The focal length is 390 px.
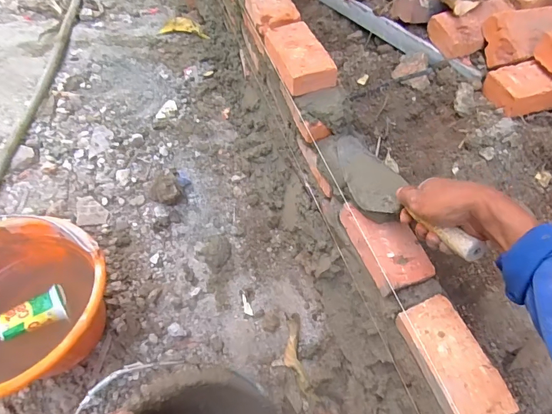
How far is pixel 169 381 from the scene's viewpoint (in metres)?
0.420

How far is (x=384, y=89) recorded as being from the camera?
2.326ft

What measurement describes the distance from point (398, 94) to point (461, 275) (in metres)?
0.337

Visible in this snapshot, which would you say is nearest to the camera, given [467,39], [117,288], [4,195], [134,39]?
[467,39]

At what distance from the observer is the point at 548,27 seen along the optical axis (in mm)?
590

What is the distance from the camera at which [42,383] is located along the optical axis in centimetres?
65.6

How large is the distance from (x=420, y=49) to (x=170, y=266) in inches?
23.91

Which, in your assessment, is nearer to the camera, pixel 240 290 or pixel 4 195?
pixel 240 290

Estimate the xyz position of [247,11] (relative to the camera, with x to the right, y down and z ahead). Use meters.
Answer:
(-0.054, -0.387, 0.780)

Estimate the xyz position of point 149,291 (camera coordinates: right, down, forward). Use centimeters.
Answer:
(-22.2, 15.1, 71.8)

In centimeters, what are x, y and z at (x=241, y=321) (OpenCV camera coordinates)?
(-5.8, 20.0, 69.0)

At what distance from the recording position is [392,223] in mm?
588

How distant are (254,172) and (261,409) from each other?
0.480 meters

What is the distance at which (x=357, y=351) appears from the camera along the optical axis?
601 millimetres

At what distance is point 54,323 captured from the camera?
614 millimetres

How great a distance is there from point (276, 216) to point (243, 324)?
21.3 cm

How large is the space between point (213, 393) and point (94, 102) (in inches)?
28.99

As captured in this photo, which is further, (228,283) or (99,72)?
(99,72)

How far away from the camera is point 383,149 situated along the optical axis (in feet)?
2.311

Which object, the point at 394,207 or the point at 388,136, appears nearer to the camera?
the point at 394,207

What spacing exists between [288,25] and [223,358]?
0.597m

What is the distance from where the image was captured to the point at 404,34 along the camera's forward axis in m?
0.705

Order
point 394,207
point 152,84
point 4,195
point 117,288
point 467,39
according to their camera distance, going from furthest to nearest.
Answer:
1. point 152,84
2. point 4,195
3. point 117,288
4. point 467,39
5. point 394,207
